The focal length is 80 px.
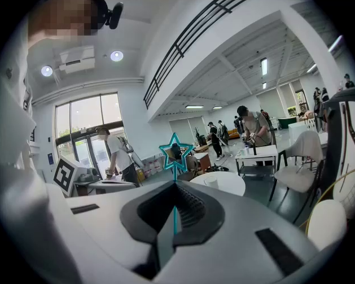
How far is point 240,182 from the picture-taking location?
0.55 m

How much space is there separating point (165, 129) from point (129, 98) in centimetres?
258.9

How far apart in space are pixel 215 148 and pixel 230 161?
0.88 m

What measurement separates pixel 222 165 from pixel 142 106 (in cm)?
458.0

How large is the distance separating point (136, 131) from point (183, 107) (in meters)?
2.70

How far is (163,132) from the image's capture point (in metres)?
4.63

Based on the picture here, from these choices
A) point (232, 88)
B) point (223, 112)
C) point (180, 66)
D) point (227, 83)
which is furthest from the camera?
point (223, 112)

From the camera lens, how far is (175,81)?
1.89 metres

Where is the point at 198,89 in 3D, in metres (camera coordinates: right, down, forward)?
(0.797, -1.975, 2.866)

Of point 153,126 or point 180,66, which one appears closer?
point 180,66

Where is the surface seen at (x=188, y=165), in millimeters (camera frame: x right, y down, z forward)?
(226, 491, 1760)

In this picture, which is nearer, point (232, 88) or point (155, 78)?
point (155, 78)

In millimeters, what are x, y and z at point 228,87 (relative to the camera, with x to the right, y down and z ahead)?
(2328, -2435, 3076)

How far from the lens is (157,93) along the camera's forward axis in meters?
2.73

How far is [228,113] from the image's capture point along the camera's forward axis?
508.8 cm

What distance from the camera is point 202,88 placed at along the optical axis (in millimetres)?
2796

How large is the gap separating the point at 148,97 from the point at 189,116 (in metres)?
2.99

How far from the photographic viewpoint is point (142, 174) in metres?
3.05

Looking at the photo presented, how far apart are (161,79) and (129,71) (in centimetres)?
238.3

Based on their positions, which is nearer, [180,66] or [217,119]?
[180,66]

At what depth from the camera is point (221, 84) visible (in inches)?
105.71

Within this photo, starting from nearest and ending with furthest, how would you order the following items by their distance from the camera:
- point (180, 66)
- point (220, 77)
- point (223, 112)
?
1. point (180, 66)
2. point (220, 77)
3. point (223, 112)

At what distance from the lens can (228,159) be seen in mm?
3102
